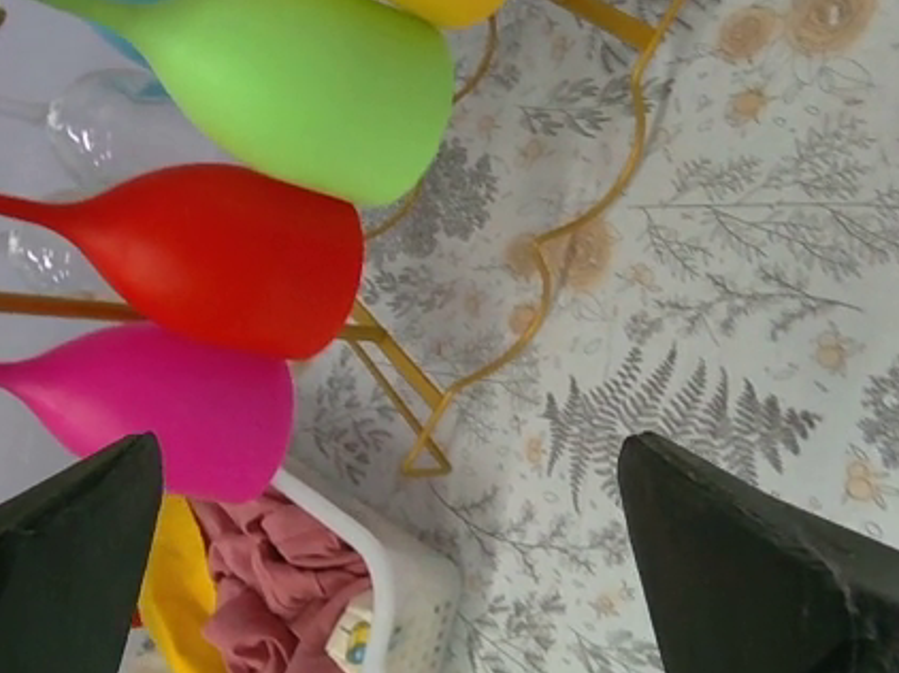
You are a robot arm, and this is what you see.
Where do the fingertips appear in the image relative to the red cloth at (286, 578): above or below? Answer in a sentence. In the image, the fingertips are above the red cloth at (286, 578).
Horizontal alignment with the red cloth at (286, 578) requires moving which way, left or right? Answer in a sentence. For alignment with the red cloth, the direction of travel is left.
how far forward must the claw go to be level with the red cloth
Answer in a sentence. Along the gripper's pointing direction, the red cloth lies ahead of the fingertips by 12.5 centimetres.
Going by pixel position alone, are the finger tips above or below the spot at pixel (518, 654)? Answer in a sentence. The finger tips appear above the spot at pixel (518, 654) in the image.
